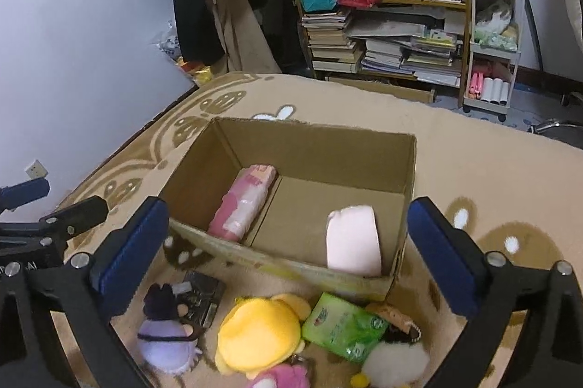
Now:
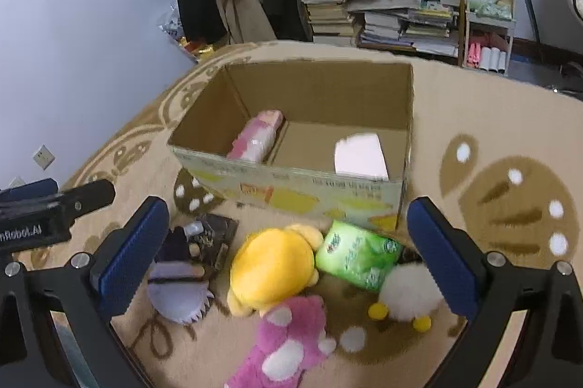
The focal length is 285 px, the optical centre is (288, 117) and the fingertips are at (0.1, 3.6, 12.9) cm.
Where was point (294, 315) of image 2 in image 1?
[278, 385]
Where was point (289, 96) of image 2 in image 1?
[283, 152]
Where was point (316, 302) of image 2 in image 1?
[301, 372]
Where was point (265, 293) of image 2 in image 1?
[251, 360]
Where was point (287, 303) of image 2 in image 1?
[272, 373]
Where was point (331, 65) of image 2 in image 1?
[329, 131]
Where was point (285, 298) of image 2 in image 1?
[270, 366]
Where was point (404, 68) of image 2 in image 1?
[407, 140]
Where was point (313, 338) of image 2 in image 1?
out of view
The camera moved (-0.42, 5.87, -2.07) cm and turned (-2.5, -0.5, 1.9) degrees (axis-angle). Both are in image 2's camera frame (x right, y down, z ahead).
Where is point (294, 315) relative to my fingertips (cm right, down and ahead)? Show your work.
In image 1: (278, 385)
Lens distortion: too large to triangulate
Depth by eye: about 19.0 cm
Right of the camera: about 0.5 cm
Down from the camera: about 16.1 cm
Offset = (right, down, depth) - fingertips = (0.5, 16.1, 19.0) - (0.1, 3.6, 12.9) = (0.4, 12.5, 6.1) cm
Between the fingers? no
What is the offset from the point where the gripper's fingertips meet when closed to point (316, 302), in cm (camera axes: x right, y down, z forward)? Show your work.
In image 1: (301, 372)
Lens distortion: too large to triangulate
Depth by eye: about 20.5 cm
Right of the camera: about 2.4 cm
Down from the camera: about 15.8 cm
Offset = (right, down, depth) - fingertips = (2.4, 15.8, 20.5) - (0.1, 3.6, 12.9) = (2.3, 12.2, 7.6) cm
Between the fingers? no
